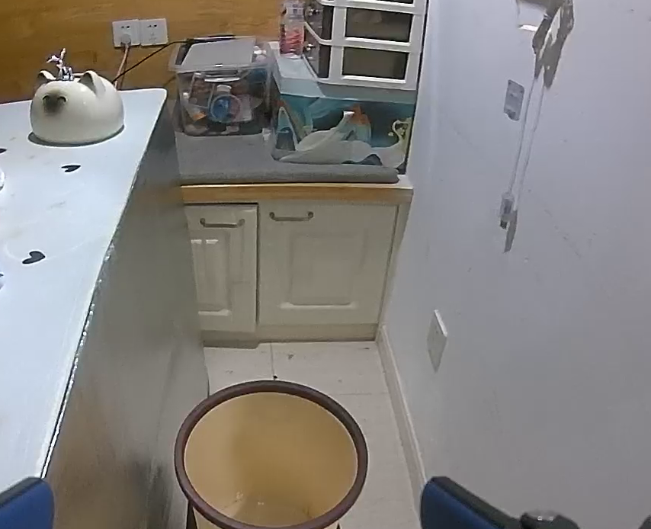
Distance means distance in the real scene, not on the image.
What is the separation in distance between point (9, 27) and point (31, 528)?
6.160 feet

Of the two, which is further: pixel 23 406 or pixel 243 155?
pixel 243 155

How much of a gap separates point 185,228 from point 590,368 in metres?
0.903

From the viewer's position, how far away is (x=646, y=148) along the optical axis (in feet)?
1.712

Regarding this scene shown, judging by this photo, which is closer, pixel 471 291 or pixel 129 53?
pixel 471 291

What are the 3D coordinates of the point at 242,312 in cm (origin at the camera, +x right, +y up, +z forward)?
(-22.2, -12.8, 151.9)

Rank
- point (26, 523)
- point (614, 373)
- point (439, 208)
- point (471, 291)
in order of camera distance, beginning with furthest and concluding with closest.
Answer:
point (439, 208) > point (471, 291) > point (614, 373) > point (26, 523)

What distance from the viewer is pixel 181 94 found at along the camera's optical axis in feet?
4.630

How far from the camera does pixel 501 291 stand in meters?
0.885

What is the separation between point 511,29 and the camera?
0.806 meters

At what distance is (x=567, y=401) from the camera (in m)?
0.670

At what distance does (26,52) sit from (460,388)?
1.602m

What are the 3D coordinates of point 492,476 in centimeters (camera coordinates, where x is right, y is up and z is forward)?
(28.6, -34.0, 87.3)

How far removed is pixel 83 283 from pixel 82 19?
136.3 centimetres

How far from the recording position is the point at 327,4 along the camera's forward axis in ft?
3.767

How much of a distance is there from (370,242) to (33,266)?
97.5cm

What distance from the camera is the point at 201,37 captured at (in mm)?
1642

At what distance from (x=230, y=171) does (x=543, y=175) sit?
2.514 feet

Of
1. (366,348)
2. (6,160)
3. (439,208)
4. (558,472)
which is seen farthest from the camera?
(366,348)

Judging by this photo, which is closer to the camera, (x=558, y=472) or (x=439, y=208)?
(x=558, y=472)

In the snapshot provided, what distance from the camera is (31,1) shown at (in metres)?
1.479

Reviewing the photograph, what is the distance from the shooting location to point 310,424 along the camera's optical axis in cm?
78.8

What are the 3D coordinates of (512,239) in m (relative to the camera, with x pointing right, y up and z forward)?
(0.290, 0.044, 0.848)
